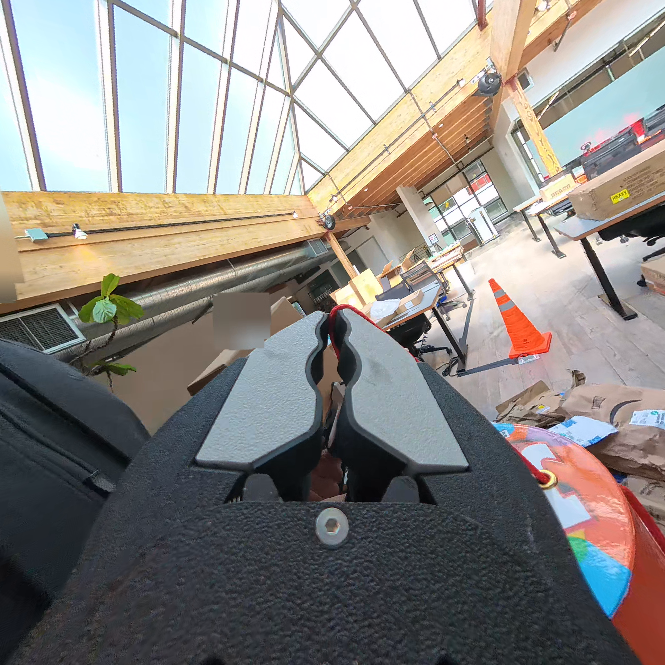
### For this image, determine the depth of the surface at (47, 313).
I'd estimate 9.6 ft.

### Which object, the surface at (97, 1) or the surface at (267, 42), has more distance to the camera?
I'd go with the surface at (267, 42).

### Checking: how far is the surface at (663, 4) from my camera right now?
15.0 ft or so.

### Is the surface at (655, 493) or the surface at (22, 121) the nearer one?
The surface at (655, 493) is nearer.

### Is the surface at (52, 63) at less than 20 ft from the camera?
Yes

